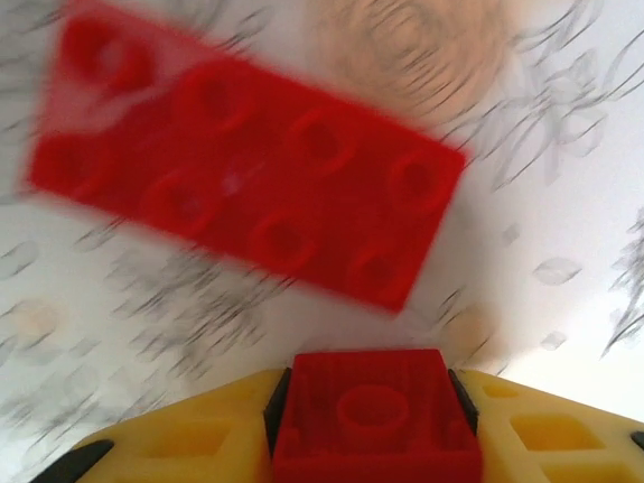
To carry the small red brick at (375, 426) over to the long red eight-stud brick at (241, 174), should the arm head toward the left side of the frame? -> yes
If the arm swaps the places of the long red eight-stud brick at (241, 174) and the small red brick at (375, 426), which way does the small red brick at (375, 426) travel in the image, right or left? -> left
If your eyes travel up the frame, which of the long red eight-stud brick at (241, 174) or the small red brick at (375, 426) is the final one they meet? -> the long red eight-stud brick
